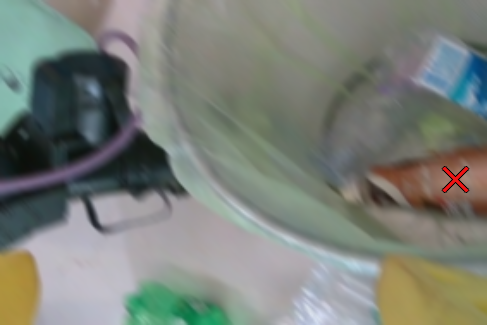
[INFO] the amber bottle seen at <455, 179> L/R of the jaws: Right.
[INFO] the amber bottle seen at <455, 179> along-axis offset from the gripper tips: 0.212 m.
